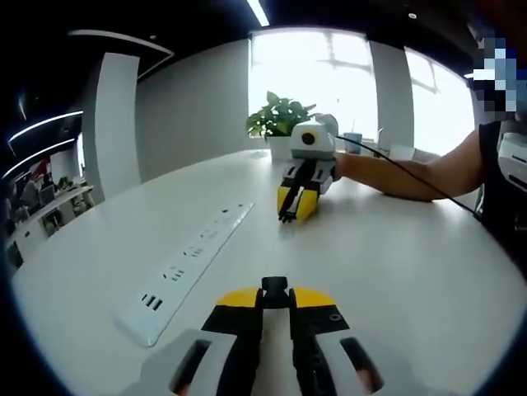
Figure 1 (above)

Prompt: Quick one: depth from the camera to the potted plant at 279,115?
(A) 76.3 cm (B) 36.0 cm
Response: (A)

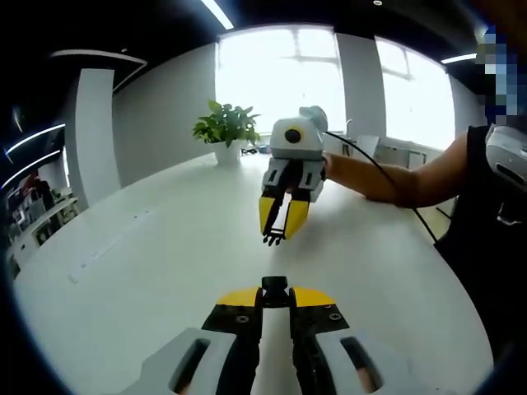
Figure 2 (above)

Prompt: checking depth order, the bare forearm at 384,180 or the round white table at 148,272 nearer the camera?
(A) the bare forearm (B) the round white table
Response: (B)

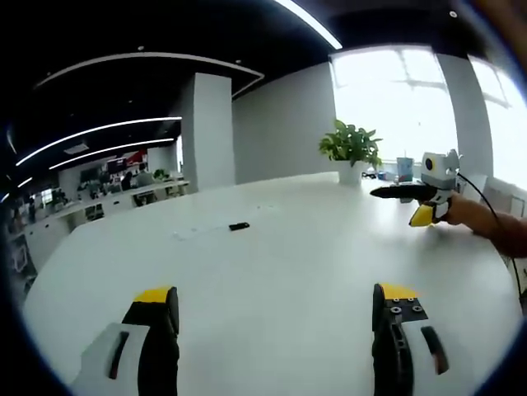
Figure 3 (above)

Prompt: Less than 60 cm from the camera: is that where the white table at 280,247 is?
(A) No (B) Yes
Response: (B)

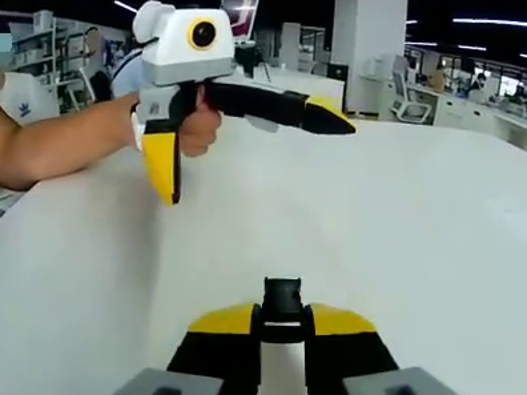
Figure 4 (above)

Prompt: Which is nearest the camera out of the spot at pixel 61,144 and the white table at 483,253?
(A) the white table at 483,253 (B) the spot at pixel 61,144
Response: (A)

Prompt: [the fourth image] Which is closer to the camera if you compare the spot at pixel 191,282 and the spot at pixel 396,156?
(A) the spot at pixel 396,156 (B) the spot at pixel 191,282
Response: (B)

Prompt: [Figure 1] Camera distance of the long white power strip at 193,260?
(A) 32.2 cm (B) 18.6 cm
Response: (B)

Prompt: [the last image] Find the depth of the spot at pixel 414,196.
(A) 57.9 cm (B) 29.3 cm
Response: (B)

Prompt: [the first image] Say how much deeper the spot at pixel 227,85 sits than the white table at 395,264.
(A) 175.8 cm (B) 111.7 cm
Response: (A)

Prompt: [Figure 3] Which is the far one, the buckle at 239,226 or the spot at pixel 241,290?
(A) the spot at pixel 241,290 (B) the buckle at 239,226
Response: (B)

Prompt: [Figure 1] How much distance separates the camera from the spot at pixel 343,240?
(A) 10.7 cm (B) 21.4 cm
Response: (B)

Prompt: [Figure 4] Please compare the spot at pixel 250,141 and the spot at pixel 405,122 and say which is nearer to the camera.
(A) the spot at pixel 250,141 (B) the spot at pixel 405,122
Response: (A)

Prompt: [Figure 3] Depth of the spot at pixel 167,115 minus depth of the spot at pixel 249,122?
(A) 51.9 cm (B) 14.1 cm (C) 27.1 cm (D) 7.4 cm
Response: (A)

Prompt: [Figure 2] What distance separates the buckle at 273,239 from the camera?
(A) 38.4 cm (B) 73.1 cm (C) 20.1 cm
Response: (C)

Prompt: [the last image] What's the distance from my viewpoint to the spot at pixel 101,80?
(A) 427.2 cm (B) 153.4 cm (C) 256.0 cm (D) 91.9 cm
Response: (B)

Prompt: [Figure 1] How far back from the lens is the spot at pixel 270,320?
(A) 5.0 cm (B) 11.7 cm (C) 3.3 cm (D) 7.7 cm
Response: (B)

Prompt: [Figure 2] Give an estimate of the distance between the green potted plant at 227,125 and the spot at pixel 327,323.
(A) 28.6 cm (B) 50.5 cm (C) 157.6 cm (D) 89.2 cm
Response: (D)

